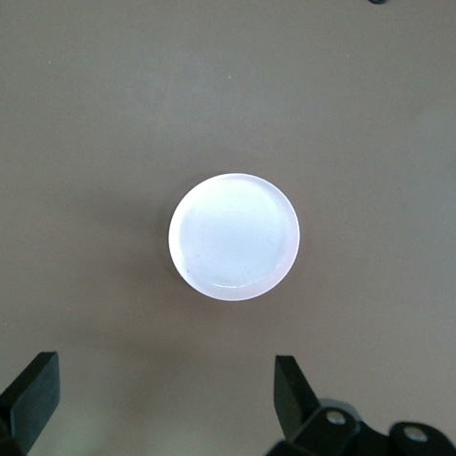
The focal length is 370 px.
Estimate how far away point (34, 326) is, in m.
0.550
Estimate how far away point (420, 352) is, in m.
0.571
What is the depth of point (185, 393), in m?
0.574
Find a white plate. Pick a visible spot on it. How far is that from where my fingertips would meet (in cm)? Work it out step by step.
Where the fingertips would meet: at (170, 363), depth ≈ 16.4 cm
White plate: at (235, 227), depth ≈ 53.2 cm
Ahead = object depth - fingertip depth = 53.2 - 16.4 = 36.8 cm
Right of the fingertips ≈ 7.0 cm
Down from the fingertips ≈ -6.3 cm
Total distance = √(ahead² + right² + down²) = √(36.8² + 7.0² + (-6.3)²) = 38.0 cm
